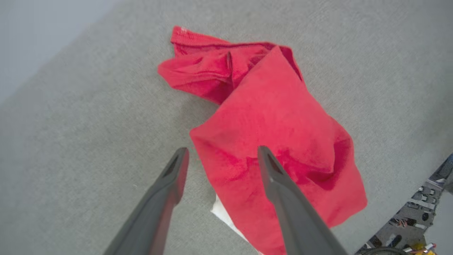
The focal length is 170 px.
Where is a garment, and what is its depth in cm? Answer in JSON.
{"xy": [276, 124], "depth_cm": 13.6}
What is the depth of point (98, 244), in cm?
19.9
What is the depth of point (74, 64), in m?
0.213
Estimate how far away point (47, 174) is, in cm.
20.2
